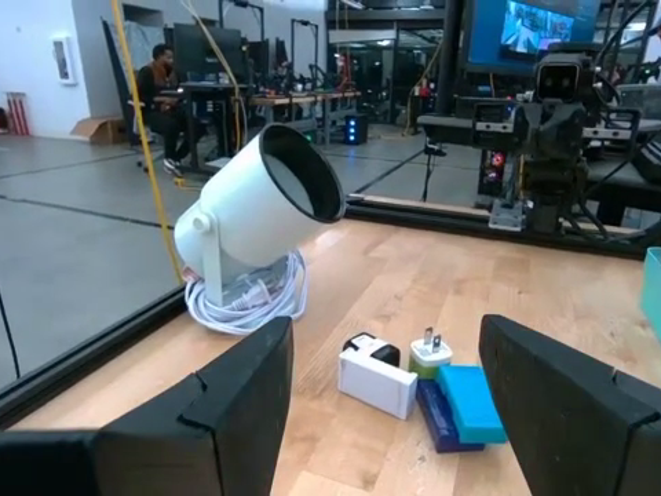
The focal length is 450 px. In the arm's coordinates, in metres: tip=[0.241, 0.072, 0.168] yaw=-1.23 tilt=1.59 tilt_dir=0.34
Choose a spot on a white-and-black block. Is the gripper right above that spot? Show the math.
White-and-black block: pixel (379, 372)
Where the gripper would land: below the picture
Gap right in the picture ≈ 0.020 m
Gap up in the picture ≈ 0.191 m
Picture right, in the arm's axes = (cos(yaw), sin(yaw)) = (cos(-1.23), sin(-1.23)) = (0.334, -0.942)
Picture up, in the arm's axes = (-sin(yaw), cos(yaw)) = (0.942, 0.334)
Move = gap right × picture right + gap up × picture up = 0.020 × (0.334, -0.942) + 0.191 × (0.942, 0.334) = (0.187, 0.045) m
Target = tip + move = (0.241, 0.072) + (0.187, 0.045) = (0.428, 0.117) m
Distance to move = √(0.187² + 0.045²) = 0.192 m
Lined up (within 0.02 m)? 0.192 ≥ 0.02, so no
